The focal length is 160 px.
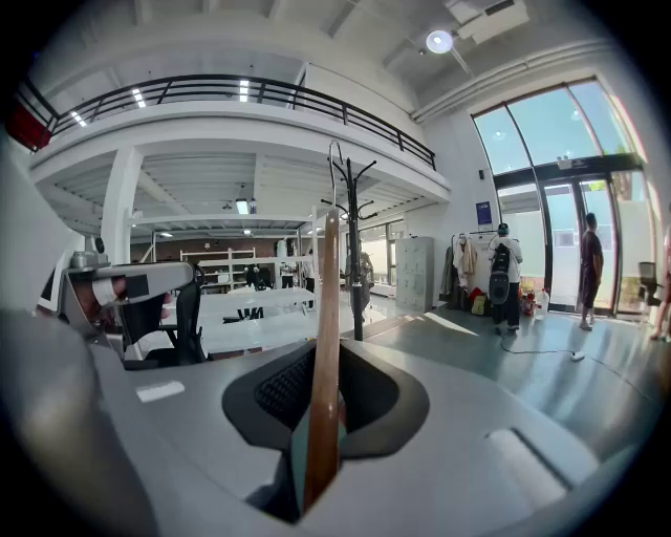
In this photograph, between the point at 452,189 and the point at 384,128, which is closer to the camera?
the point at 384,128

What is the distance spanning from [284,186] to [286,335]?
2574 mm

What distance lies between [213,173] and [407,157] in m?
3.075

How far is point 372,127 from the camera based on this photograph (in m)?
2.172

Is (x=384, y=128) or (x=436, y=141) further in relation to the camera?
(x=436, y=141)

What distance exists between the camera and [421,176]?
2.426 m

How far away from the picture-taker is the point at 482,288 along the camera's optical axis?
2.507m

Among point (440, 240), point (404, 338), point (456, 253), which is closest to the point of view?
point (404, 338)

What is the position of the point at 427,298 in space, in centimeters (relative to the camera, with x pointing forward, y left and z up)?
(333.4, -212.3, -80.0)

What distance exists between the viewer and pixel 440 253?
10.812 feet

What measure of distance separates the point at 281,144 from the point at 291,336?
1.931 meters

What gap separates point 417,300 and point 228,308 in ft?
12.017

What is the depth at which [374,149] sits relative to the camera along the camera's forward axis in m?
1.827

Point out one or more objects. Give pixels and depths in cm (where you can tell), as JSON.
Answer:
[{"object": "coat rack", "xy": [356, 240], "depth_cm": 87.3}, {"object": "hanger", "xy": [326, 314]}]

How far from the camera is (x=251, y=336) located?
1434mm

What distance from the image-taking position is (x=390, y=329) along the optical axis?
7.381 feet

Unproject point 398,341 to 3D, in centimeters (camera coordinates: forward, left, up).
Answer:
(187.2, -82.7, -101.5)

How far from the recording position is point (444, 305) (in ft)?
9.717
